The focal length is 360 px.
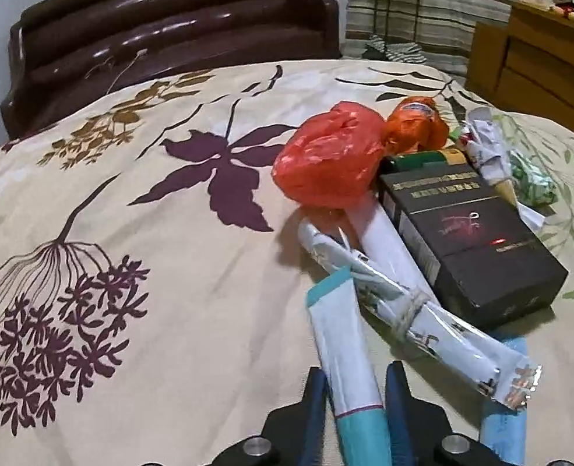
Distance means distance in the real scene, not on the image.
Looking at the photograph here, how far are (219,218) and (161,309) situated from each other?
62 mm

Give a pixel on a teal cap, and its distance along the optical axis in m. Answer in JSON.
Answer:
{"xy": [365, 460], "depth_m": 0.086}

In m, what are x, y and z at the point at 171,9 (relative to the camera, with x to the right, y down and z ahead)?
(-0.794, -1.426, 1.868)

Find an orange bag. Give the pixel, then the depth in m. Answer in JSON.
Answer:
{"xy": [415, 123], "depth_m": 0.198}

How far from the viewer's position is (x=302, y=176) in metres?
0.15

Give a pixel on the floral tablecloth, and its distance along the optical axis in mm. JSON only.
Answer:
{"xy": [146, 260], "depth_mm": 177}

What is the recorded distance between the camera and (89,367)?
0.13 m

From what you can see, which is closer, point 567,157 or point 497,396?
point 497,396

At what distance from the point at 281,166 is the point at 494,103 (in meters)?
2.02

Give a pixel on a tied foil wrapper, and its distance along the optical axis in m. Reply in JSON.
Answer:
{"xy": [408, 309], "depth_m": 0.119}

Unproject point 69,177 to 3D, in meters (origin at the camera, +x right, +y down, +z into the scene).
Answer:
(-0.188, -0.053, 0.263)

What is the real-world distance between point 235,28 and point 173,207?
221.7 centimetres

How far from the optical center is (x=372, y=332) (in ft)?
0.43

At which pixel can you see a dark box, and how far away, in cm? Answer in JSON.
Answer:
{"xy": [472, 242], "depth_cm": 13.5}

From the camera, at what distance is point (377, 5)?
200.1cm

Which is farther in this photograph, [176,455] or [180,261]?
[180,261]

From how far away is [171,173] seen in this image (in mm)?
235

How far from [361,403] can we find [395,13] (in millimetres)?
2481

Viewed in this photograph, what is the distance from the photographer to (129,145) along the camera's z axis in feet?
0.94

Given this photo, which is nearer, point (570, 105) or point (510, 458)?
point (510, 458)

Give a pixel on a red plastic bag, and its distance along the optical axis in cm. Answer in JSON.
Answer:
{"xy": [330, 161], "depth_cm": 15.0}

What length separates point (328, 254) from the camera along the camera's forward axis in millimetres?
147

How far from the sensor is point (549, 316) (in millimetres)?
126
